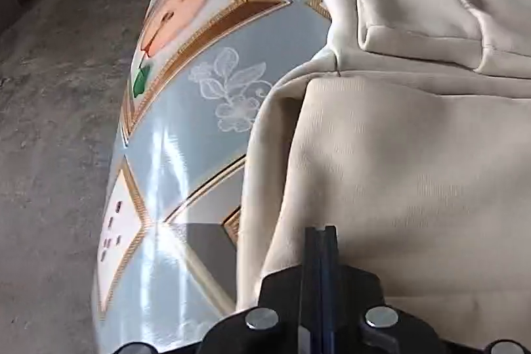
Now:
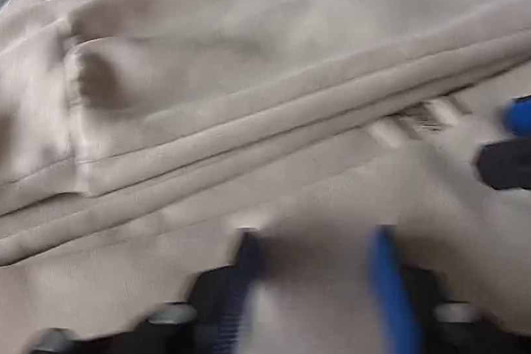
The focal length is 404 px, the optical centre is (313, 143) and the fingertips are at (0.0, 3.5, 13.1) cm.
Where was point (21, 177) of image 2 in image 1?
[435, 36]
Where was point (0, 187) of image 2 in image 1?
[416, 34]
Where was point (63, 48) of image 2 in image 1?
out of view
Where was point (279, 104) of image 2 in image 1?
out of view
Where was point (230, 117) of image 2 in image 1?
out of view
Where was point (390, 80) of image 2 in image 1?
out of view
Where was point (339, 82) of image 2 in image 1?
out of view
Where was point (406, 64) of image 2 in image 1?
out of view
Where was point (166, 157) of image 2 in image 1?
out of view
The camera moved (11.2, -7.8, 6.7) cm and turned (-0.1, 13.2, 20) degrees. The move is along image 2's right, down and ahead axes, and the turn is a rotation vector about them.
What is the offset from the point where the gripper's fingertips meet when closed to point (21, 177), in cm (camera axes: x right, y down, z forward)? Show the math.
Match in image 1: (435, 36)
Lens distortion: too large to triangulate
Depth by eye: about 13.2 cm
Right of the camera: about -11.8 cm
Down from the camera: about 1.4 cm
From the fingertips = (right, down, depth) - fingertips = (-11.8, 1.4, 13.2) - (0.0, 3.5, 13.1) = (-11.8, -2.1, 0.1) cm
Between the fingers? no
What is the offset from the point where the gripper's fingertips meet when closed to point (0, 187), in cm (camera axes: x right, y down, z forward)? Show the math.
Match in image 1: (416, 34)
Lens distortion: too large to triangulate
Depth by eye: about 12.8 cm
Right of the camera: about -12.8 cm
Down from the camera: about 1.8 cm
From the fingertips = (right, down, depth) - fingertips = (-12.8, 1.8, 12.8) - (0.0, 3.5, 13.1) = (-12.8, -1.7, -0.3) cm
Between the fingers? no
